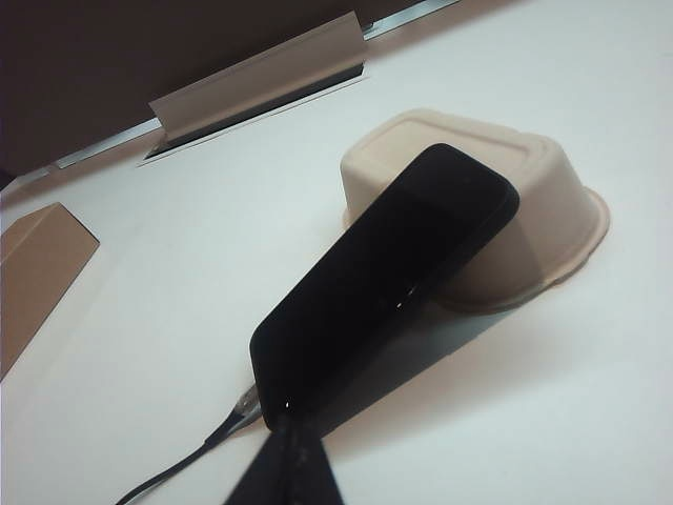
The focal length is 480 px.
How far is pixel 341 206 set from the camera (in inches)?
15.80

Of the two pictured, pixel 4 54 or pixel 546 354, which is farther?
pixel 4 54

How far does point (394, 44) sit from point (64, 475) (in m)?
0.605

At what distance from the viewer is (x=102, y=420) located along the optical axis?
32.6 cm

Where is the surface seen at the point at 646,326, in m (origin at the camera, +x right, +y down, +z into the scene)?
(0.135, 0.034, 0.213)

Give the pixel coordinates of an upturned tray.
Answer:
[526, 205]

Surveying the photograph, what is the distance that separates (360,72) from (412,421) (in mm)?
516

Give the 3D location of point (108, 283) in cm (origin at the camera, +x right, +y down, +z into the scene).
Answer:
(-23.4, 3.3, 48.1)

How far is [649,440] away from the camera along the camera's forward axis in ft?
0.588

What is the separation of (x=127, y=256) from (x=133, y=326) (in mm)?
136

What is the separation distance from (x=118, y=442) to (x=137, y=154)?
2.020 feet

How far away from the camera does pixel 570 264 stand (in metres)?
0.251

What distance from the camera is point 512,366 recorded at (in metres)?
0.226

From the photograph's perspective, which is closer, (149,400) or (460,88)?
(149,400)

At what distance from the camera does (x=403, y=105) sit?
0.496 metres

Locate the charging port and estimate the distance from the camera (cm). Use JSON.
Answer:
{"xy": [265, 398], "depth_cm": 24.9}

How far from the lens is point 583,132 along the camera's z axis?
0.336 m

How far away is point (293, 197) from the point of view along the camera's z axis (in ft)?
1.478

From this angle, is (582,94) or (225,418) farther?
(582,94)
